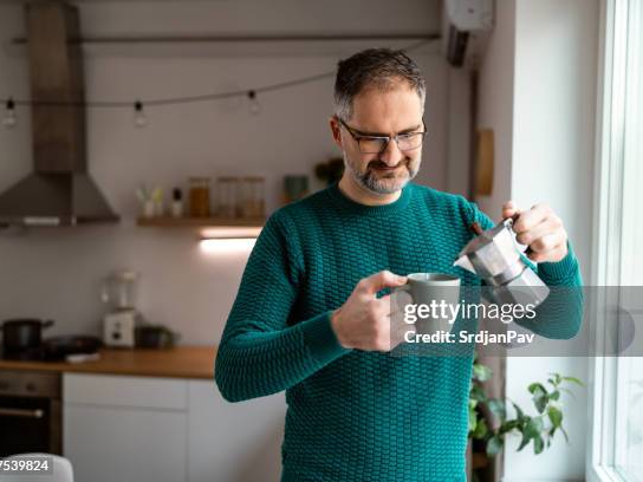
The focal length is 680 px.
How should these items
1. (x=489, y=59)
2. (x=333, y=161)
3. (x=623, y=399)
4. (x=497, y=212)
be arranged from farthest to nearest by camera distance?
1. (x=333, y=161)
2. (x=489, y=59)
3. (x=497, y=212)
4. (x=623, y=399)

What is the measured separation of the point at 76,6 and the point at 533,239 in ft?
11.2

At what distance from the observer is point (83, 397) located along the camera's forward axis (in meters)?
3.13

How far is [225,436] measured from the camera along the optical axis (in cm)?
306

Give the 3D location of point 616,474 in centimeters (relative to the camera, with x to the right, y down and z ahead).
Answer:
(70, 55, 160)

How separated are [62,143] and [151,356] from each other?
121 cm

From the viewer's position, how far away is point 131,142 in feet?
12.1

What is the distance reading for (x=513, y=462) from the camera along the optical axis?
1.80m

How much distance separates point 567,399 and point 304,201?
3.41ft

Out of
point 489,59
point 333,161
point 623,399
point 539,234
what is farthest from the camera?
point 333,161

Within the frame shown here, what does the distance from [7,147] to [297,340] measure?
11.1 feet

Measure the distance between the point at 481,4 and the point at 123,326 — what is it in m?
2.38

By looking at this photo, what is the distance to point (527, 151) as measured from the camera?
1753mm

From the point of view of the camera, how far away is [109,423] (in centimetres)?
313

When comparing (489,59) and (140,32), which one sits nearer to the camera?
(489,59)

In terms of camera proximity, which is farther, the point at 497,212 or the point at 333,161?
the point at 333,161

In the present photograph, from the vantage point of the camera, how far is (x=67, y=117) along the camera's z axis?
354 centimetres

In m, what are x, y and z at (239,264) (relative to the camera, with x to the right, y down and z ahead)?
(-0.44, 0.12, 3.61)

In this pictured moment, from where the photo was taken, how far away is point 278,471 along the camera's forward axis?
303 cm

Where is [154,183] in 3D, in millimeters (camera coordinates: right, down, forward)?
(-910, -312, 3681)

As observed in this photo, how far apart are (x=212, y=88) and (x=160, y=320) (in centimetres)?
129

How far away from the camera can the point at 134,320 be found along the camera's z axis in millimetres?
3550

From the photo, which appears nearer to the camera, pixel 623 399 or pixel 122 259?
pixel 623 399
